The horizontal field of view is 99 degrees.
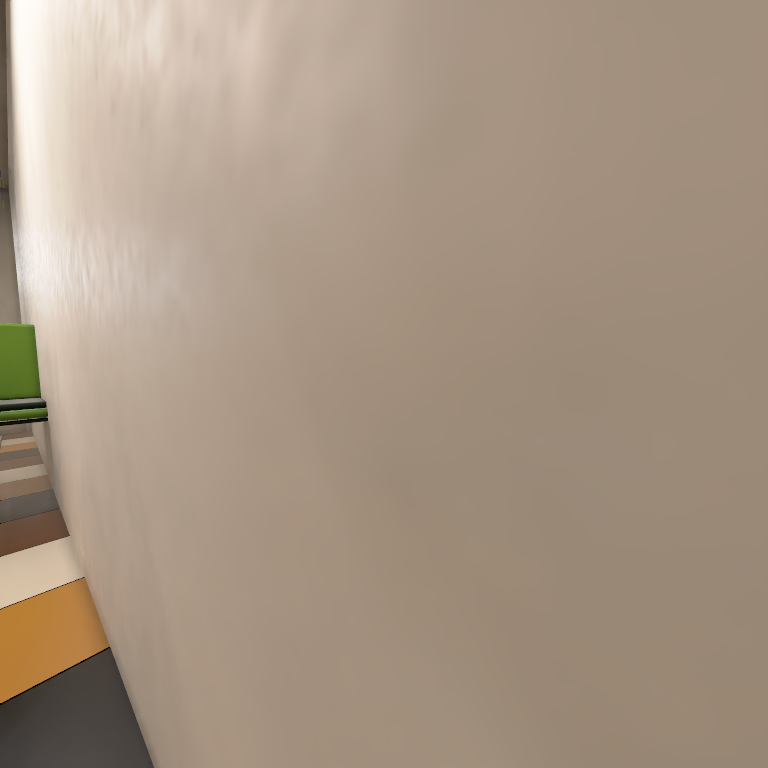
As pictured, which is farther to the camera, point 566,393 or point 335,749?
point 335,749

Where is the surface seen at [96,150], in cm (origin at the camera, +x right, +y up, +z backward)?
(-45.0, 36.5, -50.7)

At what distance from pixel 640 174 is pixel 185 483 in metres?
0.399

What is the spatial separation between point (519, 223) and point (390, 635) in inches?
7.17

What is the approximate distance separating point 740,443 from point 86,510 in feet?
4.102

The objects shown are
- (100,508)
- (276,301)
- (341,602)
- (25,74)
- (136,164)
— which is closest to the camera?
(341,602)

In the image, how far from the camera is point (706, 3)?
2.92 inches

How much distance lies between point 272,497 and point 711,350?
22.4 centimetres

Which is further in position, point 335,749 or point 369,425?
point 335,749

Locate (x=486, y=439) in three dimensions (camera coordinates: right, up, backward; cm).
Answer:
(3.7, -2.0, -11.6)

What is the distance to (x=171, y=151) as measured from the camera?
29.8 cm

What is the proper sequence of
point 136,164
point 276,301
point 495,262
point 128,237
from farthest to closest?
point 128,237 → point 136,164 → point 276,301 → point 495,262

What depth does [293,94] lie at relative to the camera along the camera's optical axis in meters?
0.175

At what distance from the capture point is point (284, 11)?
176mm

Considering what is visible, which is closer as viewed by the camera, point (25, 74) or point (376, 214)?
point (376, 214)

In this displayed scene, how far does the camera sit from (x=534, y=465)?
0.346 feet

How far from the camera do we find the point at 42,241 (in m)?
1.234

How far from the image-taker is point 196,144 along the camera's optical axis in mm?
261

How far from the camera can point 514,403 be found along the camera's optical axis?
0.356 ft

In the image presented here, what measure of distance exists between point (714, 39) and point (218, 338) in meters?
0.280

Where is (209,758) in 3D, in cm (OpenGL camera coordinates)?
(-18.3, -39.2, -33.9)

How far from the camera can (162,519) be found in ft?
1.303

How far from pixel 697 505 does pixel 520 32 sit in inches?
5.69
